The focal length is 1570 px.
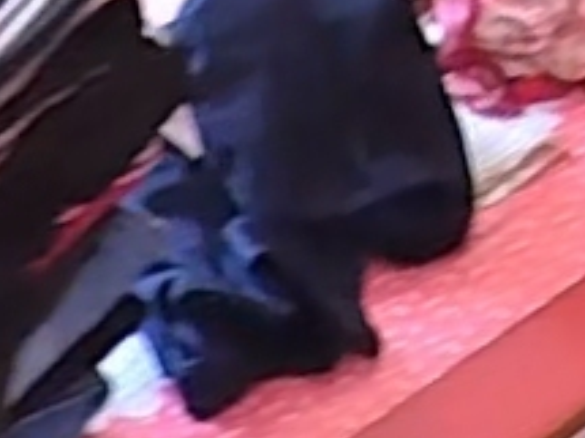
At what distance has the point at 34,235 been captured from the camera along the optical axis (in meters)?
0.686

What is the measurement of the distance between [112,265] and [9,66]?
0.501ft

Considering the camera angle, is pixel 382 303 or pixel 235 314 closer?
pixel 235 314

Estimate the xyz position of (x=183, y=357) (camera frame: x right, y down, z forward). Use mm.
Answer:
(-63, 80, 904)

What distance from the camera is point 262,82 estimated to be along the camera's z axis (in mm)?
981

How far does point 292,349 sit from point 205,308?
5.9 centimetres

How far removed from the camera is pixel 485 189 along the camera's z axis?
3.504 feet

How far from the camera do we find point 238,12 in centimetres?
98.6

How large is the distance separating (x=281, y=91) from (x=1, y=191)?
34.2 centimetres

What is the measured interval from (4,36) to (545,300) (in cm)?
44.0

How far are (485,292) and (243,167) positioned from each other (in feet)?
0.554

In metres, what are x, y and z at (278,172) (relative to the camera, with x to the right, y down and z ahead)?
(-0.009, -0.029, 0.979)

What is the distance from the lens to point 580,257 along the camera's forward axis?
1.010 m

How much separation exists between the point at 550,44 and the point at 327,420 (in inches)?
14.62

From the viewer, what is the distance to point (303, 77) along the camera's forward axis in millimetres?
977

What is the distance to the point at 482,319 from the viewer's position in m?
0.965

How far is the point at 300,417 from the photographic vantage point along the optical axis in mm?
894

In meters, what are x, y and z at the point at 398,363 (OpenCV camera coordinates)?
(0.062, 0.085, 0.933)

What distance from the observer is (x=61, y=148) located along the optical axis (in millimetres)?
688
